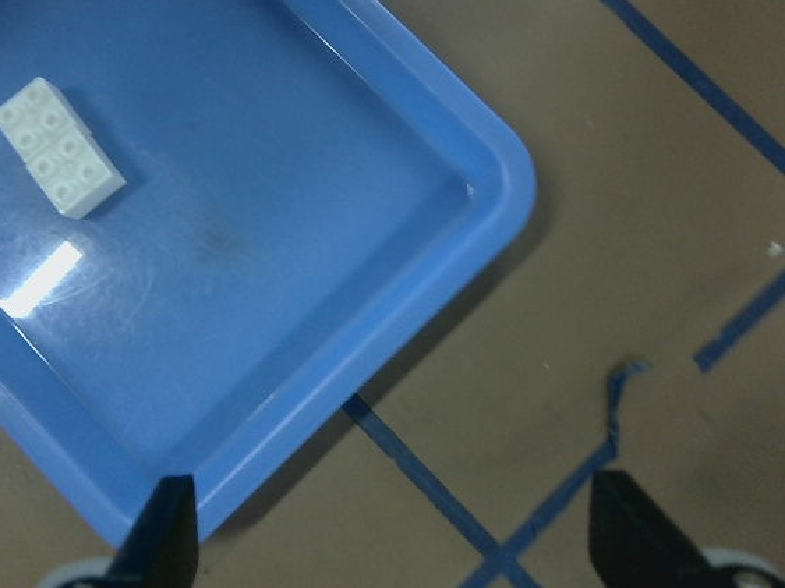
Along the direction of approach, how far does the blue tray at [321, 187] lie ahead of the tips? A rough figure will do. 18 cm along the approach axis.
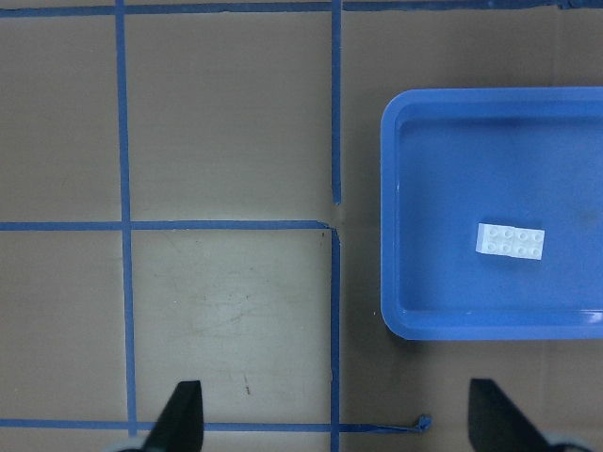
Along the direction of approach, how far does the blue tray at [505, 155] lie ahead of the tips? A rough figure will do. 34 cm along the approach axis.
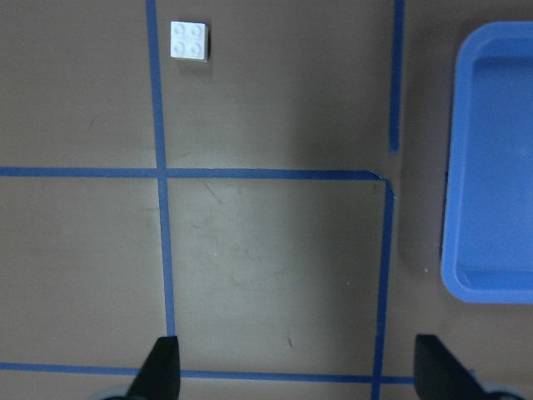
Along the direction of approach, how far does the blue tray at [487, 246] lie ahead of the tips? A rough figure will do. 26 cm along the approach axis.
